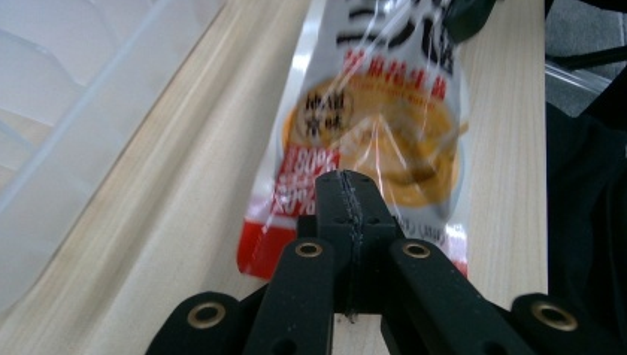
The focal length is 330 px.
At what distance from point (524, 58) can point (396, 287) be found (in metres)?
0.24

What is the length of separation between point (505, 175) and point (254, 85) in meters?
0.15

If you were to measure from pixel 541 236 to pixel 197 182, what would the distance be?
0.18 meters

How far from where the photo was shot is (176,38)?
160 millimetres

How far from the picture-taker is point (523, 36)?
0.794ft

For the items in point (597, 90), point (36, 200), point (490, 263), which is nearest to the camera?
point (36, 200)

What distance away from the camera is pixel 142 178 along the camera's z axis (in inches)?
6.08

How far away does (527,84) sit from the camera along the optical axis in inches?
8.73

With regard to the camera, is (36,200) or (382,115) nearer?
(36,200)

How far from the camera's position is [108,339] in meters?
0.13

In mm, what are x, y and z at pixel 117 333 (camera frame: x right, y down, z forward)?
(-77, 62, 127)

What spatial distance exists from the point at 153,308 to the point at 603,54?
168.1 cm

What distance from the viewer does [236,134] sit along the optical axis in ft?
0.56

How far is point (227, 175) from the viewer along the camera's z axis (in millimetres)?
161

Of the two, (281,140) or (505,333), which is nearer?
(505,333)

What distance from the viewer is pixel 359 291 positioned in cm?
7.5

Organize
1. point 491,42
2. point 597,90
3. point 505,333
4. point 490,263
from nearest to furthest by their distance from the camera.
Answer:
point 505,333
point 490,263
point 491,42
point 597,90

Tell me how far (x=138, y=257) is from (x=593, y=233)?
29.1cm

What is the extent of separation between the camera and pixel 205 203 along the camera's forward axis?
0.15m

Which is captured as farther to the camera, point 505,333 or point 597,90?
point 597,90

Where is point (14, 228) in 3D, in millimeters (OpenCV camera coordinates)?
(-92, 16, 99)

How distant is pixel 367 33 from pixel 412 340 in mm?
127

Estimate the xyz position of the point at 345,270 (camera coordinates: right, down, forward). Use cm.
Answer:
(0.7, 2.1, 7.3)
